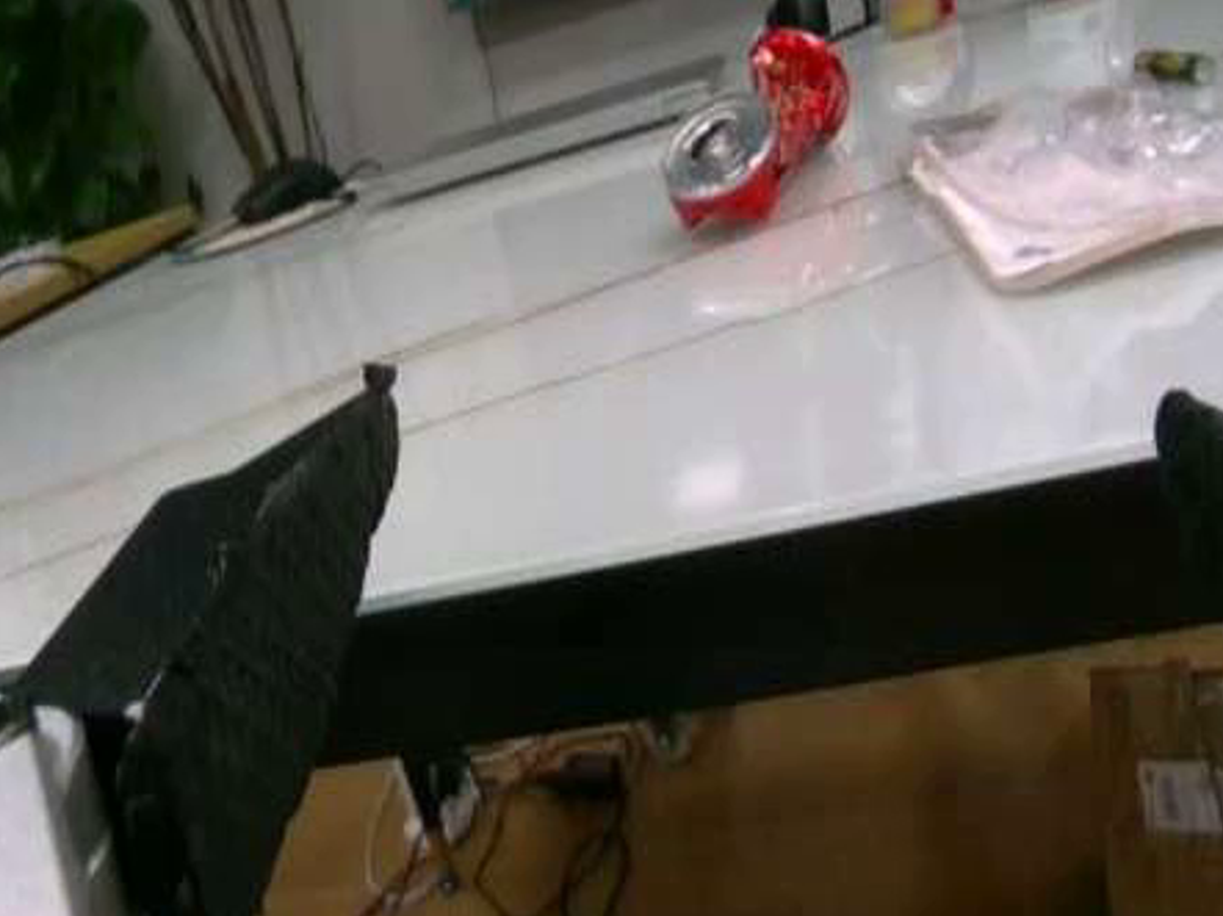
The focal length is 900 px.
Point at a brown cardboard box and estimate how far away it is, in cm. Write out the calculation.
Position in the image: (1169, 864)
Edges: (1104, 829), (1217, 818)
Apparent size = sqrt((1217 - 1104)^2 + (829 - 818)^2) = 114 px
Actual size ≈ 10.1 cm
Distance = focal length * actual size / apparent size = 900 * 10.1 / 114 = 79.7 cm
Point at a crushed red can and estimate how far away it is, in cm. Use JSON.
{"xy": [737, 145], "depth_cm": 39.4}
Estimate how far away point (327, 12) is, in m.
2.594
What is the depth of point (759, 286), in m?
0.335
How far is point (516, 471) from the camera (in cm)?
26.2
